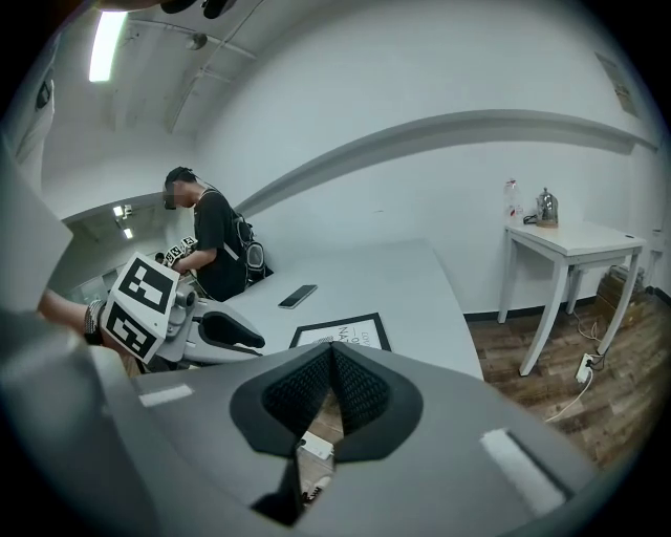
**Question:** Find the distance between pixel (421, 128) and the camera. Report lengths in mm. Roughly is fine.
**Answer:** About 745 mm

**Question:** Find the distance between pixel (209, 179) and the camera. Report lengths in mm. Roughly is fine.
**Answer:** About 1664 mm

**Question:** Give me the depth of pixel (260, 231). Report lengths in mm. Roughly is fine.
**Answer:** About 1730 mm

**Question:** What distance is there between pixel (437, 361) and pixel (209, 179), in mm? Roughly is fine.
**Answer:** About 2736 mm

**Question:** closest to cam between pixel (432, 219) and pixel (307, 306)?
**Answer:** Pixel (307, 306)

**Question:** Let me know the depth of pixel (339, 253). Report lengths in mm. Roughly is fine.
**Answer:** About 1131 mm

